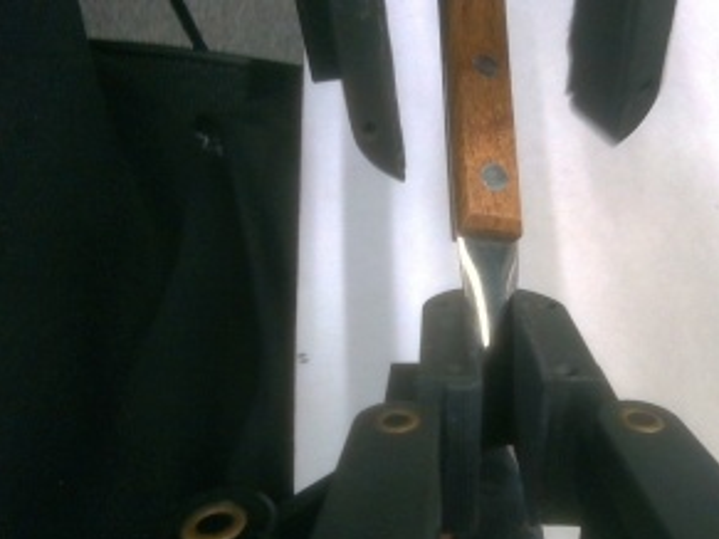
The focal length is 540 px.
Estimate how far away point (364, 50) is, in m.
0.086
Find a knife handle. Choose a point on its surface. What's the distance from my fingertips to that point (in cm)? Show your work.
Where the fingertips would meet: pixel (483, 328), depth ≈ 11.2 cm
Knife handle: pixel (480, 114), depth ≈ 8.8 cm
Forward = object depth - fingertip depth = 8.8 - 11.2 = -2.4 cm
Right of the fingertips ≈ -0.2 cm
Down from the fingertips ≈ -3.6 cm
Straight-line distance = √(forward² + right² + down²) = √((-2.4)² + (-0.2)² + (-3.6)²) = 4.3 cm
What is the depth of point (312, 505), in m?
0.061
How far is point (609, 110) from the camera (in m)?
0.110
